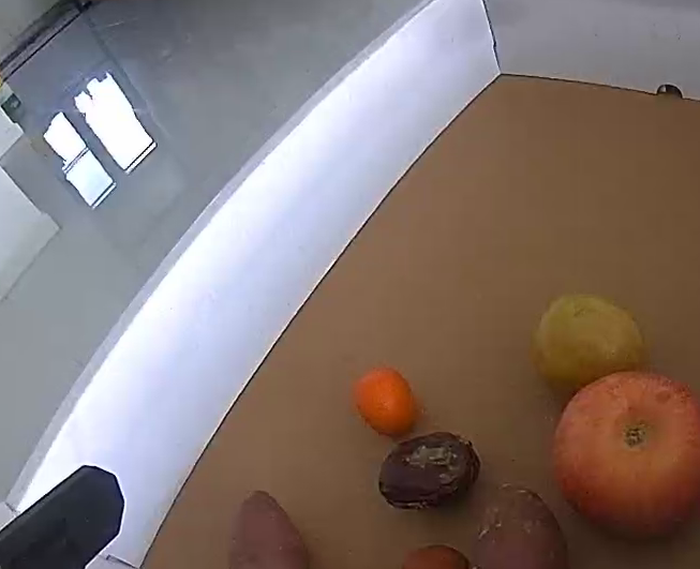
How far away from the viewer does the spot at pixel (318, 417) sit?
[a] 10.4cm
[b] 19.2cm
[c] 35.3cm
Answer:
[c] 35.3cm
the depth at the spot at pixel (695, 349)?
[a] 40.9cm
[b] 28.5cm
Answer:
[b] 28.5cm
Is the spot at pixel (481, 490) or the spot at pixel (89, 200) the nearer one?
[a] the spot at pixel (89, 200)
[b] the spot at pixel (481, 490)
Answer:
[b] the spot at pixel (481, 490)
